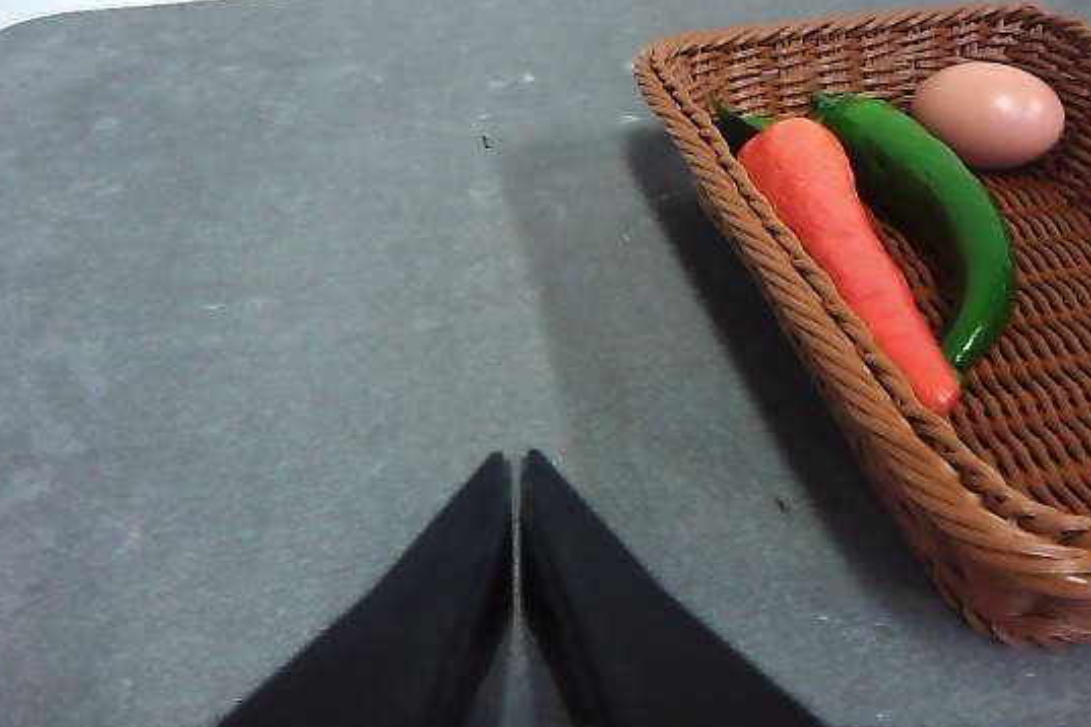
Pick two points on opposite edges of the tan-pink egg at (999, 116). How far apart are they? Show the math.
True size ≈ 5.3 cm
Edges: (946, 70), (1044, 155)
Size in pixels = √((1044 − 946)² + (155 − 70)²) = 130 px
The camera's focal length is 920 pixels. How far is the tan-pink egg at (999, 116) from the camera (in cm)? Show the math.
Depth = focal length × true size ÷ size in pixels = 920 × 5.3 ÷ 130 = 37.5 cm
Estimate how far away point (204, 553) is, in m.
0.268
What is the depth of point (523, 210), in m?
0.421
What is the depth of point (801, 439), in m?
0.290
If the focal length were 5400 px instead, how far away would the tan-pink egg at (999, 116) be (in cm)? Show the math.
Depth = focal length × true size ÷ size in pixels = 5400 × 5.3 ÷ 130 = 220.2 cm
